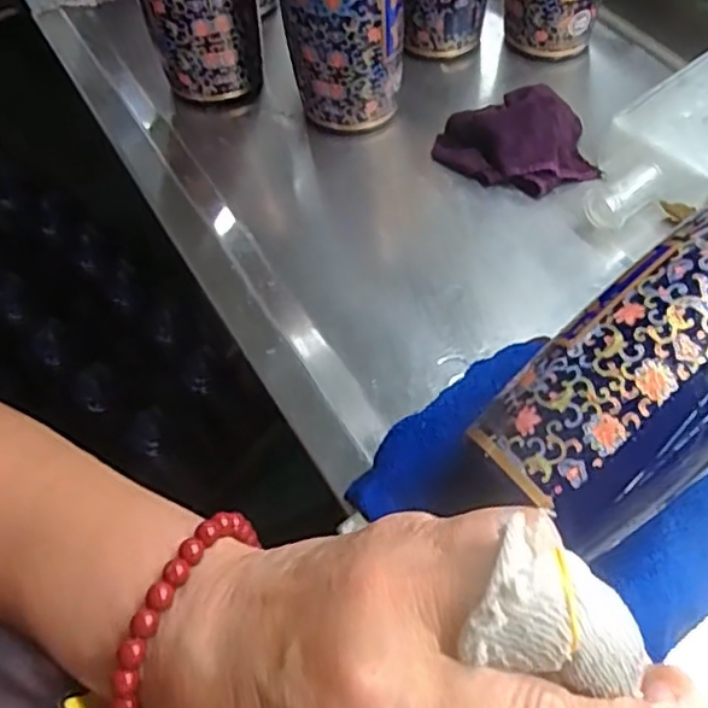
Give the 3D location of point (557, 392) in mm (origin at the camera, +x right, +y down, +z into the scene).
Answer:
(79, 15, 277)

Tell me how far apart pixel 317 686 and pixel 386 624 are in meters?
0.021

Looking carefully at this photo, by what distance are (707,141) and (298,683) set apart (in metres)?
0.429

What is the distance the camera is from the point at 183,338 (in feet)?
3.265

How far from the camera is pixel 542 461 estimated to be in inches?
10.57

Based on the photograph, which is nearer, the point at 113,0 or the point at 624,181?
the point at 624,181

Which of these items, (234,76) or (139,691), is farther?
(234,76)

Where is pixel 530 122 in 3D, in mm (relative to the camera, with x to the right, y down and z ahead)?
(123, -162, 482)

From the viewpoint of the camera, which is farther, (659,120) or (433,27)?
(433,27)

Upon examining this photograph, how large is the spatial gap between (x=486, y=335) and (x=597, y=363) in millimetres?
156

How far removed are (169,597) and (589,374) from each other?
16.2 cm

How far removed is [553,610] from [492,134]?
0.373 metres

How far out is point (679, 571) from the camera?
0.299 m

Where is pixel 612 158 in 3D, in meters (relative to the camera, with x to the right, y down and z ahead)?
(0.186, -0.141, 0.494)

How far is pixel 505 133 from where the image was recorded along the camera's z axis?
0.479 meters

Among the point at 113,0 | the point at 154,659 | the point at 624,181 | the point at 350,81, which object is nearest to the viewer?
the point at 154,659

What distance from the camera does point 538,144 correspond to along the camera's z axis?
19.20 inches

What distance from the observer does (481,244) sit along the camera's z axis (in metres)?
0.469

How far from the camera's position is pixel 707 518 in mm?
307

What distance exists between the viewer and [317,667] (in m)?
0.185

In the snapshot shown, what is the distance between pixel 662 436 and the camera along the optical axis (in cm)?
27.1

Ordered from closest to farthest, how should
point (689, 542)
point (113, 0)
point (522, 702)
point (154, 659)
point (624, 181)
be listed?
point (522, 702)
point (154, 659)
point (689, 542)
point (624, 181)
point (113, 0)

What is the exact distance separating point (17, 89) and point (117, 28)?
0.731 metres
